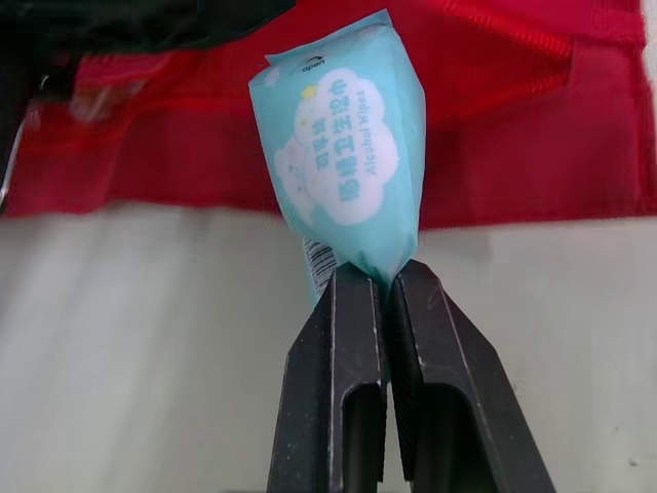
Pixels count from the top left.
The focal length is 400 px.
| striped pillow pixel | not in frame |
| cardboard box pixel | not in this picture |
